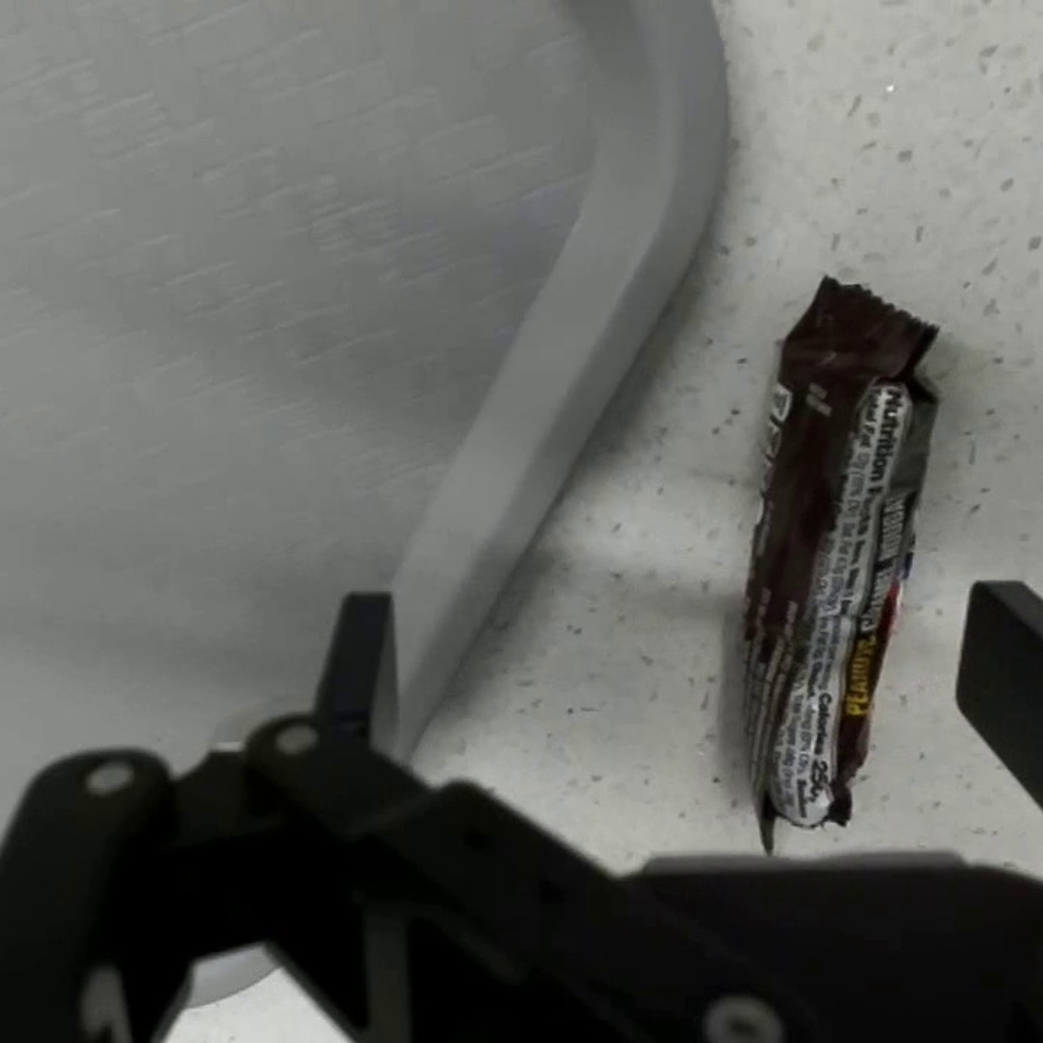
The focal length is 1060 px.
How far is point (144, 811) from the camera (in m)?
0.10
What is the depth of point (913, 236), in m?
0.22
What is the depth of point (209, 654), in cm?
25.6
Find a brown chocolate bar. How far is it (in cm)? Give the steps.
Pixel: (853, 400)
Endpoints: (751, 557), (902, 579)
Size in pixels = sqrt((902 - 751)^2 + (579 - 557)^2) = 153 px
Physical size ≈ 3.2 cm
Depth = focal length * physical size / size in pixels = 1060 * 3.2 / 153 = 22.2 cm
